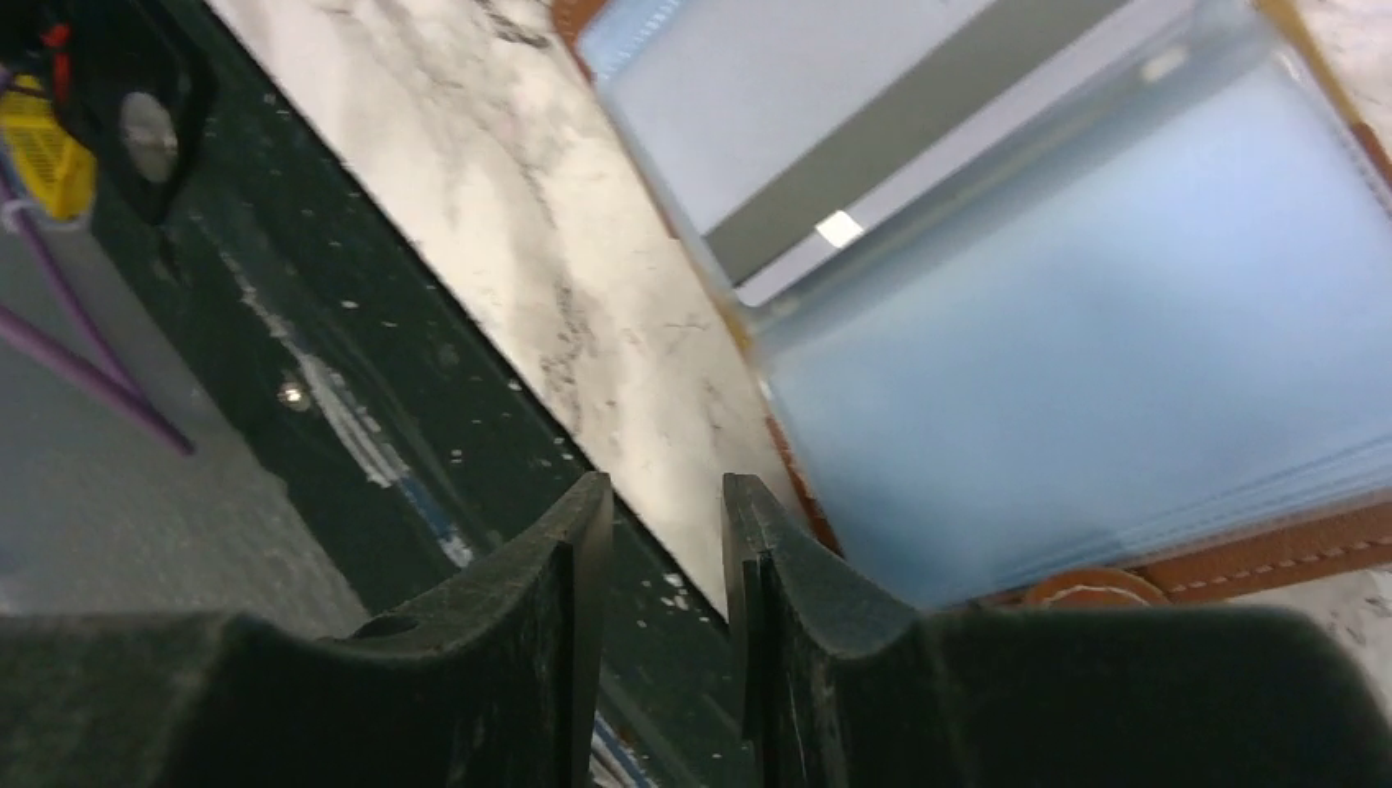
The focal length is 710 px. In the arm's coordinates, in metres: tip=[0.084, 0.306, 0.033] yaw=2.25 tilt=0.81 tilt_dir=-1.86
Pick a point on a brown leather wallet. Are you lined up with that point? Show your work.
Brown leather wallet: pixel (1322, 542)
Where the gripper would land if lowered straight down: (720, 456)
Gap right in the picture ≈ 0.107 m
Gap up in the picture ≈ 0.007 m (measured parallel to the ground, though from here the point appears below the landing spot)
Picture right, in the arm's axes = (cos(yaw), sin(yaw)) = (cos(2.25), sin(2.25)) = (-0.628, 0.778)
Picture up, in the arm's axes = (-sin(yaw), cos(yaw)) = (-0.778, -0.628)
Move = gap right × picture right + gap up × picture up = 0.107 × (-0.628, 0.778) + 0.007 × (-0.778, -0.628) = (-0.073, 0.079) m
Goal = tip + move = (0.084, 0.306) + (-0.073, 0.079) = (0.011, 0.385) m
Distance to move = √((-0.073)² + 0.079²) = 0.108 m
Lined up (within 0.02 m)? 0.108 ≥ 0.02, so no
